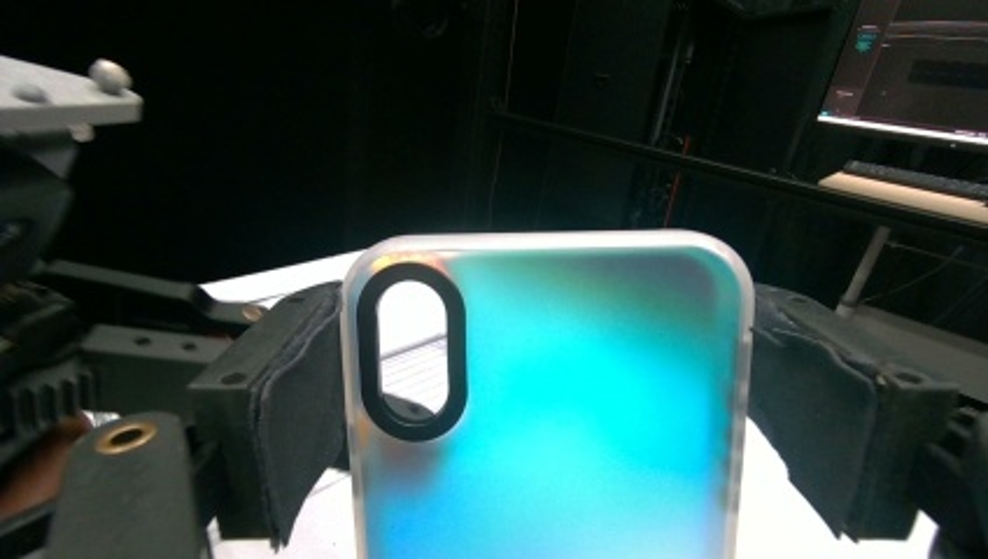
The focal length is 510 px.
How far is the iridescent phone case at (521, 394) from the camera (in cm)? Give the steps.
True size ≈ 6.3 cm
Edges: (348, 394), (744, 394)
Size in pixels = 744 - 348 = 396 px
Distance = focal length × true size / size in pixels = 510 × 6.3 / 396 = 8.1 cm
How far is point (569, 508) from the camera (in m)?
0.082
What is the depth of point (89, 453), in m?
0.056
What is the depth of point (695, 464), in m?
0.081
